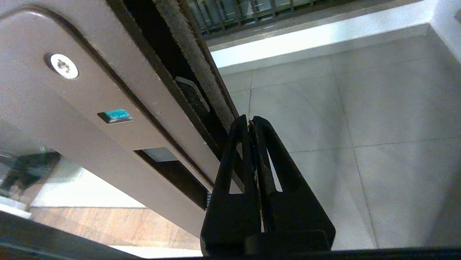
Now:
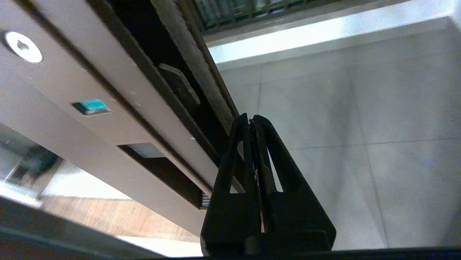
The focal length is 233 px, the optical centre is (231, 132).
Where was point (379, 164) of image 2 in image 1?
[366, 166]
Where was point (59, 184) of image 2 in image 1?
[50, 194]
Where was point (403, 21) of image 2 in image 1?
[387, 28]
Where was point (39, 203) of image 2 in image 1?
[28, 214]
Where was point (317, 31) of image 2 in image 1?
[305, 38]
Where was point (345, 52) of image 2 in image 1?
[332, 58]
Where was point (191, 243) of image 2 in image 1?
[184, 250]
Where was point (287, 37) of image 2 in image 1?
[276, 43]
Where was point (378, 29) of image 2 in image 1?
[363, 35]
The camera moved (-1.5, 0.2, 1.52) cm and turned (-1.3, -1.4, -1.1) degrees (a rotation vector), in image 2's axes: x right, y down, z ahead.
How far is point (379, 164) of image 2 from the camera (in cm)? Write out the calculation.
Match in image 1: (366, 166)
Lens distortion: small
With the camera's turn undone = (366, 166) rotated by (1.3, 1.4, 1.1) degrees = (373, 164)
Shift in x = 373 − 379 = -6 px, too small to triangulate
Depth ≈ 101.4 cm
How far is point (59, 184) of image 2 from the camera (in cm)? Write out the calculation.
Match in image 1: (50, 194)
Lens distortion: small
With the camera's turn undone = (50, 194) rotated by (1.3, 1.4, 1.1) degrees = (59, 184)
Shift in x = 59 − 59 = 0 px, too small to triangulate
Depth ≈ 173.5 cm
